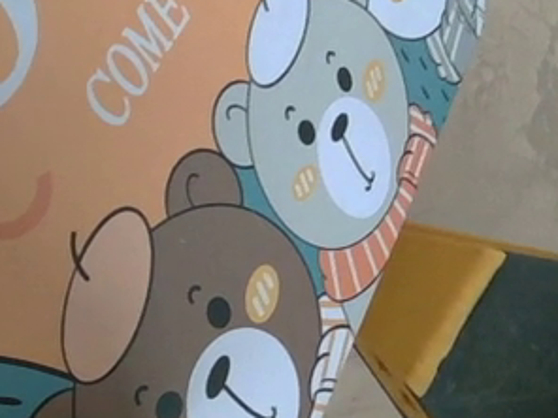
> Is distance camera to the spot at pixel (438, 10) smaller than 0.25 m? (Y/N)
Y
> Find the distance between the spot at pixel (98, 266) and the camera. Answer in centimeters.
8.9 cm
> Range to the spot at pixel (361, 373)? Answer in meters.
0.270 m
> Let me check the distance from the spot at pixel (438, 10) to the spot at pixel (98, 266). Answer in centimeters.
9.3 cm
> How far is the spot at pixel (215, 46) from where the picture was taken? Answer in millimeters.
103 mm
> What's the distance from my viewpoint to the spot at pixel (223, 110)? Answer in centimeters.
10.5 cm
